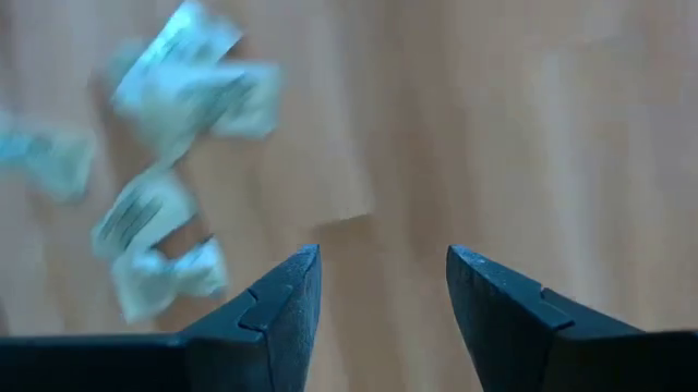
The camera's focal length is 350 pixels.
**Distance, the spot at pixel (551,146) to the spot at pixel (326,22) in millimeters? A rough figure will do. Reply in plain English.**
Taking depth into account, the spot at pixel (551,146) and the spot at pixel (326,22) are 123 mm apart.

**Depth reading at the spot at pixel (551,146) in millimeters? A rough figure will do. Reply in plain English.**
The spot at pixel (551,146) sits 166 mm from the camera.

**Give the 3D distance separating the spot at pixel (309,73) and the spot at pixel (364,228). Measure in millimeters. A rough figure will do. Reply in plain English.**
Taking depth into account, the spot at pixel (309,73) and the spot at pixel (364,228) are 81 mm apart.

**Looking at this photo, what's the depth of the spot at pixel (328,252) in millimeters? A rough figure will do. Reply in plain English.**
Seen from the camera, the spot at pixel (328,252) lies at a depth of 181 mm.

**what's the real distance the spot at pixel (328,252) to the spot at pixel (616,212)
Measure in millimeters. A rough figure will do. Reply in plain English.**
The spot at pixel (616,212) lies at a distance from the spot at pixel (328,252) of about 140 mm.

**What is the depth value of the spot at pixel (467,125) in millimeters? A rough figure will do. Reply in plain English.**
The spot at pixel (467,125) has a depth from the camera of 169 mm.

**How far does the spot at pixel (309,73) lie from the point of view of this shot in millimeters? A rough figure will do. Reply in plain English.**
The distance from the camera to the spot at pixel (309,73) is 173 mm.

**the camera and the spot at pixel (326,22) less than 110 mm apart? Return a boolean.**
False

